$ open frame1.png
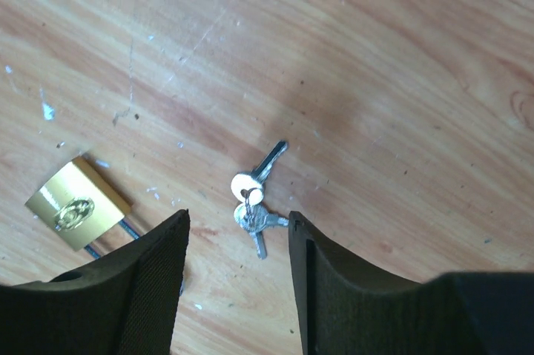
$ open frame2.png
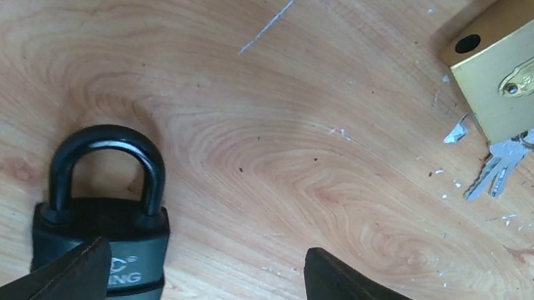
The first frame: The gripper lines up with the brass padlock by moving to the left.
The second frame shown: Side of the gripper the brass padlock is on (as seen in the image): right
